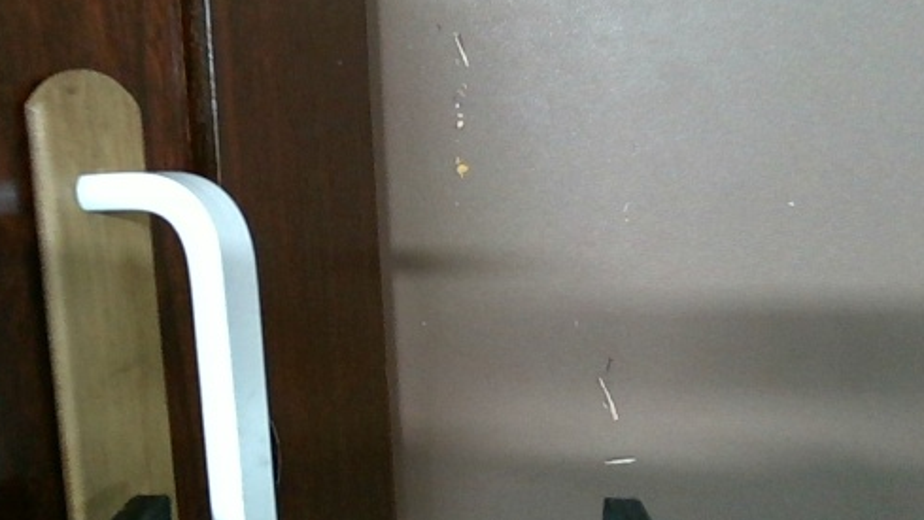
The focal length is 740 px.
Tell me which way, left or right, the TCP should go for the white handle.
Left.
In the camera on the hand, the white handle is how much up or down from the gripper center line (cm)? Roughly is fine.
7 cm up in the tool frame.
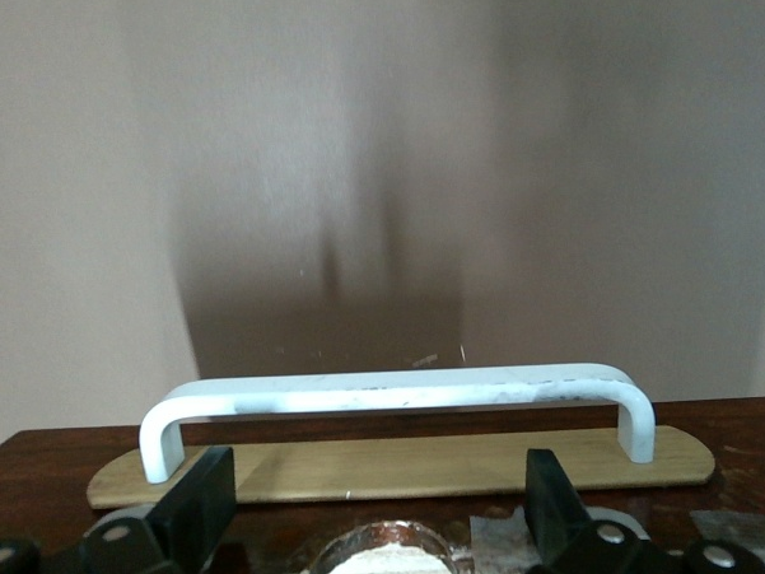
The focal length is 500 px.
Tell me which way, left or right, the TCP should go for the white handle.
Right.
In the camera on the hand, the white handle is how much up or down from the gripper center line (cm)? Roughly is fine.
3 cm up in the tool frame.
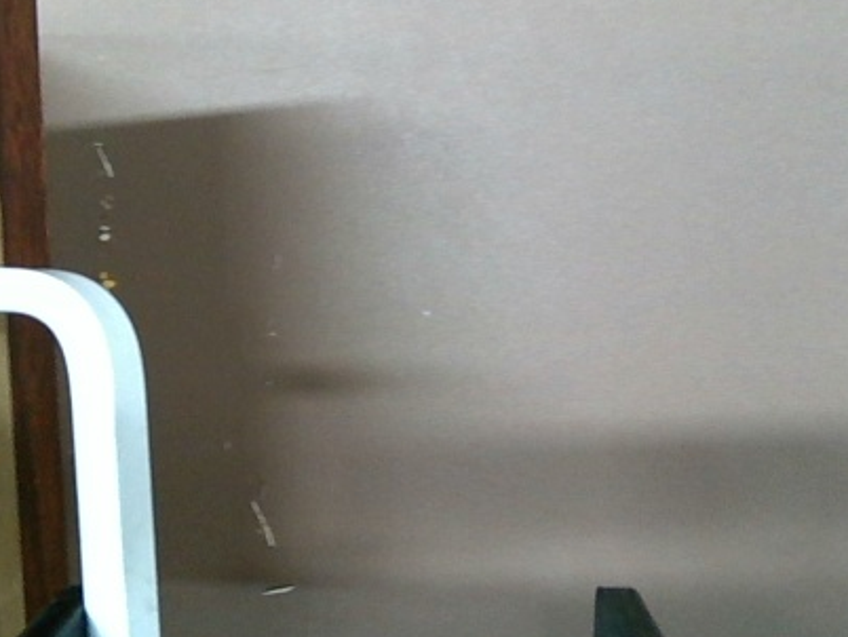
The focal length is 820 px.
Tell me which way, left or right, the TCP should go for the white handle.
Left.
In the camera on the hand, the white handle is how much up or down from the gripper center line (cm)? Roughly is fine.
6 cm up in the tool frame.
